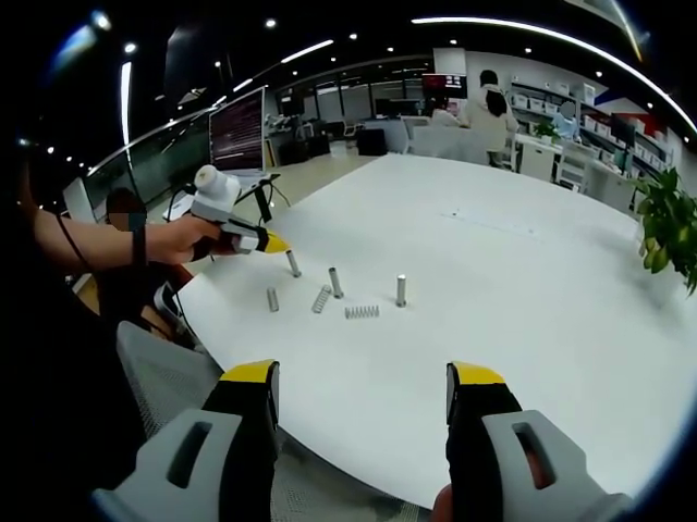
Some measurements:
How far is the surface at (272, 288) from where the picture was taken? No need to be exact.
16 inches.
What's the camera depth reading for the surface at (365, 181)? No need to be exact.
33 inches.
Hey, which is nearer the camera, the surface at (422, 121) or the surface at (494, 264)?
The surface at (494, 264).
